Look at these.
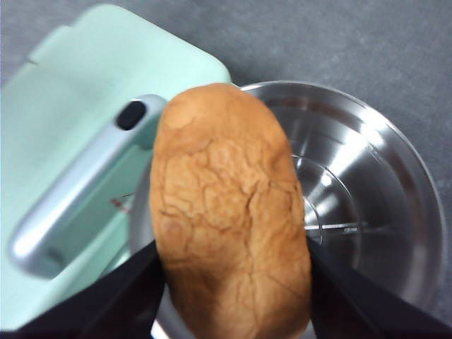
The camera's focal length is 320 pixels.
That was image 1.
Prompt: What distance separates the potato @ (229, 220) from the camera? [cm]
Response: 8.8 cm

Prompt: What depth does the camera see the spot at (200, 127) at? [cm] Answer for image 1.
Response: 9.9 cm

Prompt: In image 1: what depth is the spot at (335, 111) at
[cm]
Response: 17.5 cm

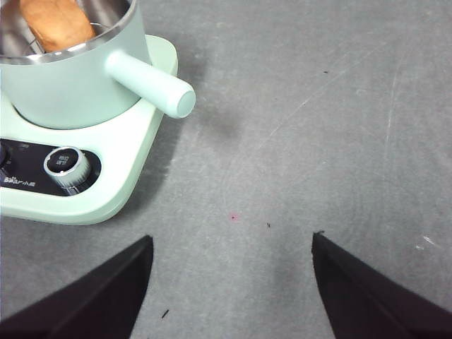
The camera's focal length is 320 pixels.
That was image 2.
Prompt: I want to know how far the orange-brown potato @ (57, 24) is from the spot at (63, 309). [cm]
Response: 27.9 cm

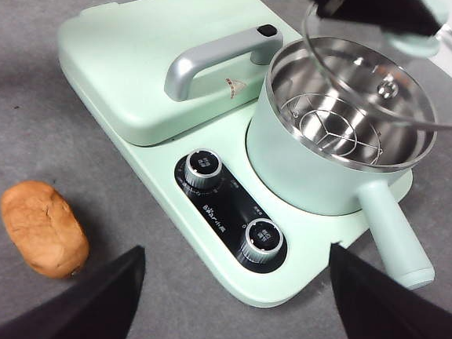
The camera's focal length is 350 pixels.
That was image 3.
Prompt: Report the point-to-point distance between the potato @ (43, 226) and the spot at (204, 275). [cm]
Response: 14.6 cm

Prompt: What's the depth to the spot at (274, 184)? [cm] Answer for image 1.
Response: 9.6 cm

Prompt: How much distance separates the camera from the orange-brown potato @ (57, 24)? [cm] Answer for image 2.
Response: 27.6 cm

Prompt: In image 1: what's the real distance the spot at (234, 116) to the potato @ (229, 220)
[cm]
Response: 3.4 cm

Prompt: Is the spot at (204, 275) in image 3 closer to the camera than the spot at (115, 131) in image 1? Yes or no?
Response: no

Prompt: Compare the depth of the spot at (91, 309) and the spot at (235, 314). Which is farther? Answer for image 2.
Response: the spot at (235, 314)

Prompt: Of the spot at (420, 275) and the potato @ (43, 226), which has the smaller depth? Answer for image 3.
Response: the spot at (420, 275)

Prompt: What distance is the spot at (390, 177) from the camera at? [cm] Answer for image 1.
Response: 16.5 cm

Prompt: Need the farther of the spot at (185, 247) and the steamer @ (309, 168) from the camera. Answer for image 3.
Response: the spot at (185, 247)

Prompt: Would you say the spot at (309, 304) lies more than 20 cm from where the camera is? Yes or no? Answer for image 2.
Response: yes

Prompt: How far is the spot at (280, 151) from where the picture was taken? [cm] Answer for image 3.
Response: 30.2 cm

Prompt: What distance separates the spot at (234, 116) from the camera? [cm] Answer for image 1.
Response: 10.2 cm

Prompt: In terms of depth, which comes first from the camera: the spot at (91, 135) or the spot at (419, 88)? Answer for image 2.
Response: the spot at (91, 135)

